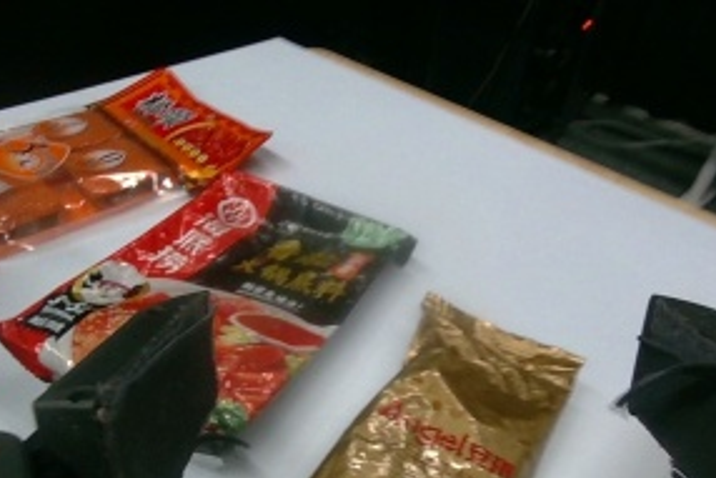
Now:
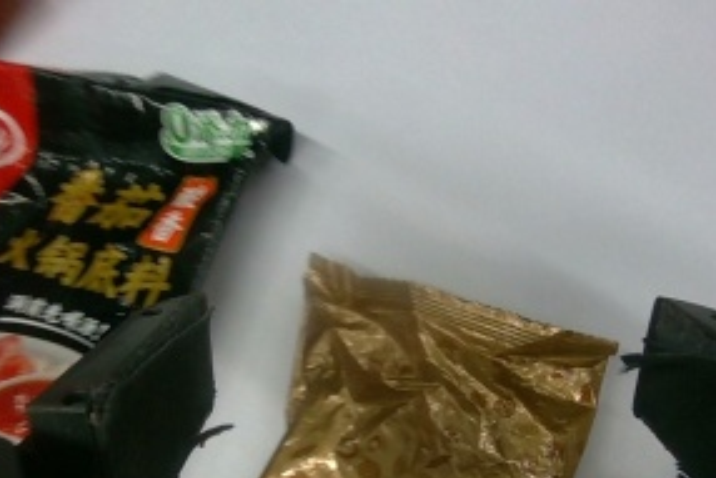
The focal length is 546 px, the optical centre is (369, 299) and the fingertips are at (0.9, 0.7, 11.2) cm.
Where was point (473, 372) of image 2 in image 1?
[506, 364]
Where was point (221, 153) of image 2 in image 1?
[378, 245]
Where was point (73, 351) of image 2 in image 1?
[284, 311]
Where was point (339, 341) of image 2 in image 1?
[437, 334]
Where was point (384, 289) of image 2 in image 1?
[463, 317]
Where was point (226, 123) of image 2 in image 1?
[385, 231]
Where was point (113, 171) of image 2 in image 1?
[308, 243]
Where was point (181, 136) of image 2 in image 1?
[356, 233]
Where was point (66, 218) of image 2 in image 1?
[278, 257]
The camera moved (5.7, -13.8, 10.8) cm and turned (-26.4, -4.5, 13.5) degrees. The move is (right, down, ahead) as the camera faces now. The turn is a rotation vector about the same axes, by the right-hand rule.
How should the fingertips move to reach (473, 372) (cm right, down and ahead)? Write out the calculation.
Same point in image 1: (506, 364)
Lens distortion: small
With the camera's turn undone = (506, 364) rotated by (26.4, 4.5, -13.5) degrees = (545, 61)
Parallax in y = 61 - 372 = -311 px
Pixels from centre = 61 - 299 = -238 px
Depth = (focal length * move down - pixels from centre * move ahead) / parallax = (546 * (-13.8) - (-238) * 10.8) / (-311) = (-7534.8 - (-2570.4)) / (-311) = -4964.4 / (-311) = 16.0 cm
Right of the camera = (x - centre x) * depth / focal length = (473 - 369) * 16.0 / 546 = 3.0 cm
Down from the camera = (y - centre y) * depth / focal length = (372 - 299) * 16.0 / 546 = 2.1 cm
Offset = (right, down, depth) - fingertips = (3.0, 2.1, 16.0) - (0.9, 0.7, 11.2) = (2.1, 1.4, 4.8) cm
Would closing now pinch that exact spot? no
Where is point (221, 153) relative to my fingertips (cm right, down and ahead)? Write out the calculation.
Same point in image 1: (378, 245)
Lens distortion: small
With the camera's turn undone = (378, 245) rotated by (26.4, 4.5, -13.5) degrees = (378, -47)
Parallax in y = -47 - 153 = -200 px
Pixels from centre = -47 - 299 = -346 px
Depth = (focal length * move down - pixels from centre * move ahead) / parallax = (546 * (-13.8) - (-346) * 10.8) / (-200) = (-7534.8 - (-3736.8)) / (-200) = -3798 / (-200) = 19.0 cm
Right of the camera = (x - centre x) * depth / focal length = (221 - 369) * 19.0 / 546 = -5.2 cm
Down from the camera = (y - centre y) * depth / focal length = (153 - 299) * 19.0 / 546 = -5.1 cm
Offset = (right, down, depth) - fingertips = (-5.2, -5.1, 19.0) - (0.9, 0.7, 11.2) = (-6.1, -5.8, 7.8) cm
Would closing now pinch that exact spot? no
